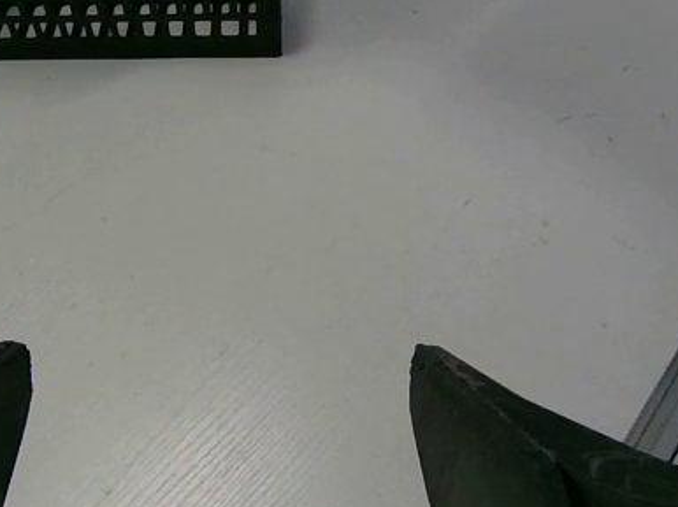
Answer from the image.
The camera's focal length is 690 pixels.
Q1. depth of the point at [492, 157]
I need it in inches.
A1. Looks like 20.6 in.

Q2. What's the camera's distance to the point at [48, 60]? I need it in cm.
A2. About 55.0 cm from the camera.

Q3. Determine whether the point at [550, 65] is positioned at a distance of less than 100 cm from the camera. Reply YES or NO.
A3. YES.

